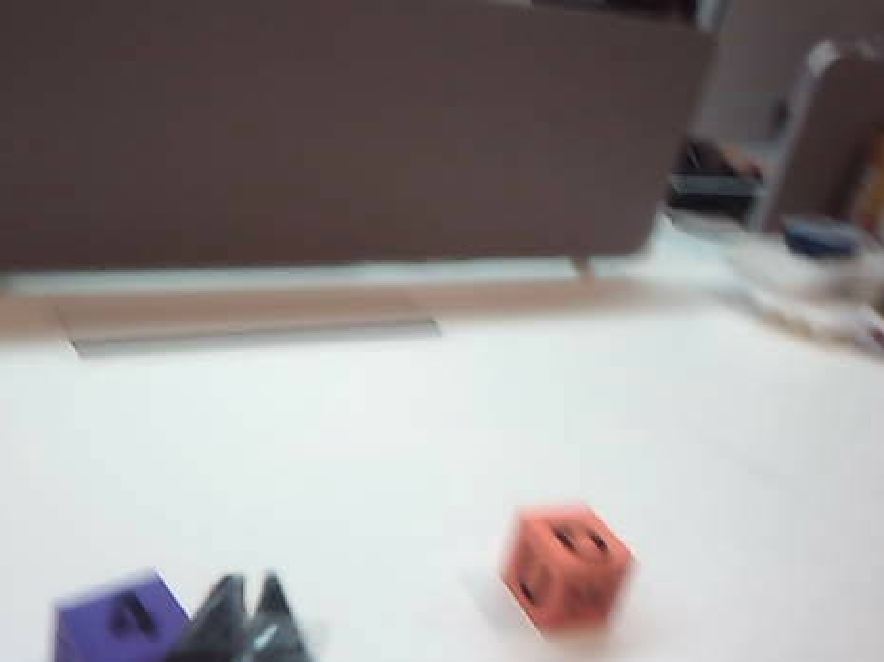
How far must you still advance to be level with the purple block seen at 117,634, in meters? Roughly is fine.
0.19 meters
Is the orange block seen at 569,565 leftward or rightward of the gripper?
right
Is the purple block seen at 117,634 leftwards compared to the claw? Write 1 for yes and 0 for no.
1
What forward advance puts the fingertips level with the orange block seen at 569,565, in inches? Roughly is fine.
11 inches
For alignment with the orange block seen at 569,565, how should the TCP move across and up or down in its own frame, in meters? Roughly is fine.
0.14 meters to the right / 0.31 meters down
